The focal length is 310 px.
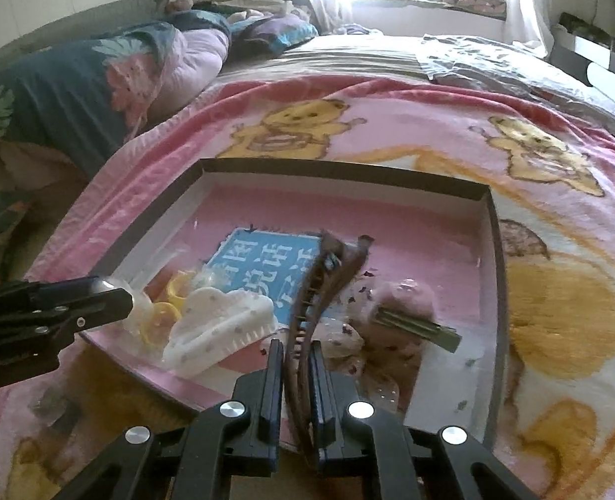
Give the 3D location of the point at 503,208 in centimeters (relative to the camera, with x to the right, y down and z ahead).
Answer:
(19.4, -4.4, 25.6)

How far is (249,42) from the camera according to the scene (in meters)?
0.95

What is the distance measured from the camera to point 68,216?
0.36 m

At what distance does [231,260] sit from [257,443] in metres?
0.19

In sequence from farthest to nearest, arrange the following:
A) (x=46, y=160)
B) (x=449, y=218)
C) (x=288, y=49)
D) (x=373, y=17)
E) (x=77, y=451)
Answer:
1. (x=373, y=17)
2. (x=288, y=49)
3. (x=46, y=160)
4. (x=449, y=218)
5. (x=77, y=451)

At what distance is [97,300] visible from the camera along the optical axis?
0.456 ft

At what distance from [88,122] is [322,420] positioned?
20.44 inches

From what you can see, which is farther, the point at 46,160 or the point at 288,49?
the point at 288,49

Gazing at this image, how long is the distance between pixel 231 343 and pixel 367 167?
187 millimetres

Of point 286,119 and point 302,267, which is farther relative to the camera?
point 286,119

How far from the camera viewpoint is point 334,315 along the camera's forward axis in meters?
0.17

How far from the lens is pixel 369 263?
0.743 feet

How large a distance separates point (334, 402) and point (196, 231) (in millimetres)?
247

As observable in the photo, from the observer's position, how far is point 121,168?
0.42 metres

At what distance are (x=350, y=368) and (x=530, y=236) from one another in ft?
0.71

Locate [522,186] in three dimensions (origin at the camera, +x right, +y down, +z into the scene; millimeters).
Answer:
(242, -77, 276)

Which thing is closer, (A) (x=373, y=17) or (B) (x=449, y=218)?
(B) (x=449, y=218)

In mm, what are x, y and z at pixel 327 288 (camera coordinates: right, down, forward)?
(8, 15, 117)

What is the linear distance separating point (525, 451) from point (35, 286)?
12.93 inches

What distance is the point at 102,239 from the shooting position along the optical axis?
32.3 cm

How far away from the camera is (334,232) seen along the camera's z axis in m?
0.26

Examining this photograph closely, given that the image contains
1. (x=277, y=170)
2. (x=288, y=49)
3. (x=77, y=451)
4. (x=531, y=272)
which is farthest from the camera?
(x=288, y=49)

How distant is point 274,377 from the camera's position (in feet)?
0.30
